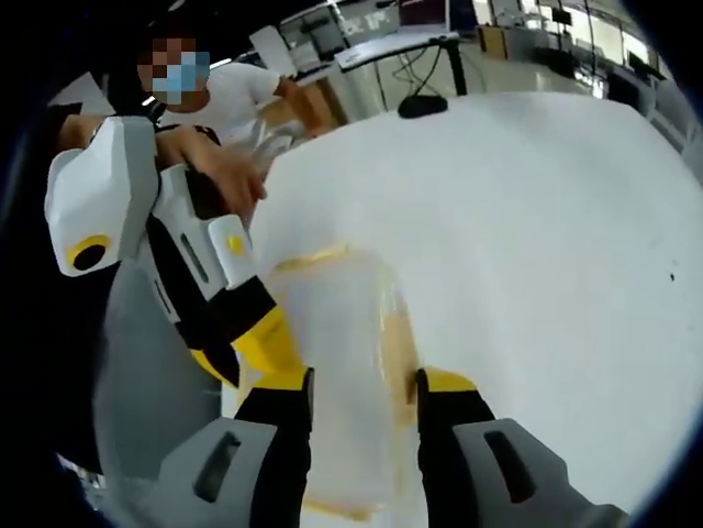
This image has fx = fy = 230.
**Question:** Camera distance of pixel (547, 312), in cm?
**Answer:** I'd say 14.5 centimeters.

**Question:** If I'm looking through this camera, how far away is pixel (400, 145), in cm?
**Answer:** Its depth is about 32.7 centimeters.

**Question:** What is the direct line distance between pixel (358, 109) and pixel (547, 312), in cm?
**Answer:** Roughly 219.2 centimeters in a straight line.

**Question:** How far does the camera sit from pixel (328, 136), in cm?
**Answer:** 43.6 centimeters, roughly.

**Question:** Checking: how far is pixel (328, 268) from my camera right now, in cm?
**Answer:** 25.2 centimeters.

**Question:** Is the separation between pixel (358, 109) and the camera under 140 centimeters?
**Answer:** No

